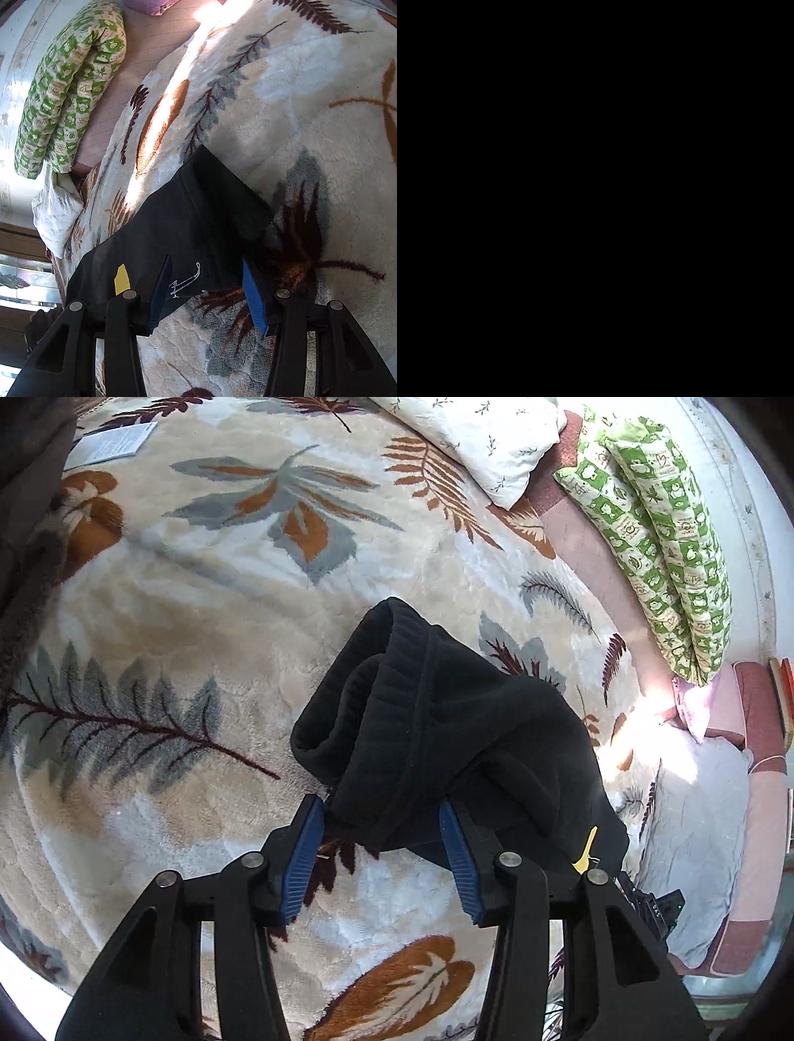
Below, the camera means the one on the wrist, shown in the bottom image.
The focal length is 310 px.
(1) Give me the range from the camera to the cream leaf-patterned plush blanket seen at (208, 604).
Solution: 5.0in
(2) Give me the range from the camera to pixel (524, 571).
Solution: 11.8in
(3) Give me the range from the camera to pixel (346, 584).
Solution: 6.6in
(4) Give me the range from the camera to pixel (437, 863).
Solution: 7.0in
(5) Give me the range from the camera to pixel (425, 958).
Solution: 6.5in
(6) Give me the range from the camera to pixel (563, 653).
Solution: 12.5in
